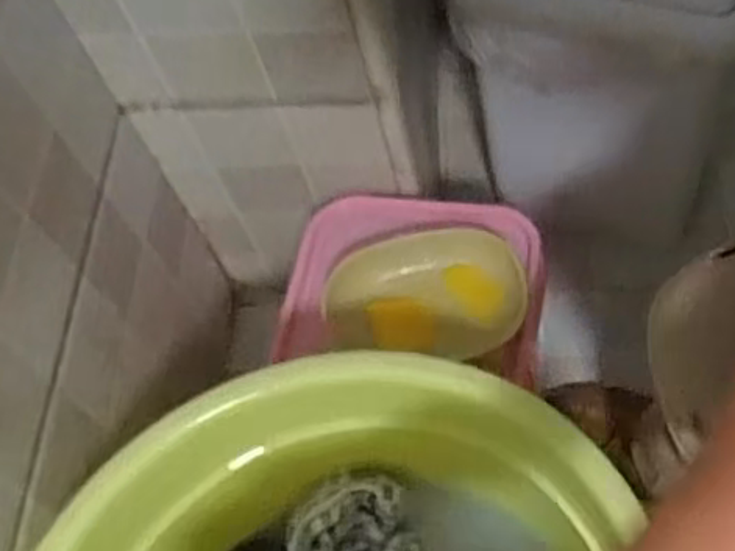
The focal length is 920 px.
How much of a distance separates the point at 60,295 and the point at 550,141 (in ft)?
1.43

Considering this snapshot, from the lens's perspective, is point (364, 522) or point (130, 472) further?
point (364, 522)

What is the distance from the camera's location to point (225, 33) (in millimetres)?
660

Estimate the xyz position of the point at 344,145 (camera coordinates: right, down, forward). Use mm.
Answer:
(-15, -106, 763)

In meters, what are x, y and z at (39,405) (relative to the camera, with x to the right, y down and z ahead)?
(-0.196, 0.079, 0.624)

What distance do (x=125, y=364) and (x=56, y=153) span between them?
180 millimetres

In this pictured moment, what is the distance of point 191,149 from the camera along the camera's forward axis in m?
0.78

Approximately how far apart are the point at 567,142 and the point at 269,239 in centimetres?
29.4

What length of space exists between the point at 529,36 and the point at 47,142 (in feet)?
1.17

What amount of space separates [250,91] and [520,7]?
214 mm

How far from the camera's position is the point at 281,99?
2.357 feet

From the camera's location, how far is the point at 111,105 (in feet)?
2.38

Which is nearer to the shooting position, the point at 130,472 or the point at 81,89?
the point at 130,472

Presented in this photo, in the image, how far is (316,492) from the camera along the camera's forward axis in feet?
2.13

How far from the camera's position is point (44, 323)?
25.17 inches

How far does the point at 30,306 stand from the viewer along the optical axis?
2.041 ft

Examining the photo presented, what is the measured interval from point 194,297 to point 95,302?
166mm

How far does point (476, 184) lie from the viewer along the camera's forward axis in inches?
38.70

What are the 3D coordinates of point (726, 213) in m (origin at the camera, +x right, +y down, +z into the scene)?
(0.414, -0.072, 1.004)

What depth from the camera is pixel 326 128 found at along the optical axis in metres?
0.74
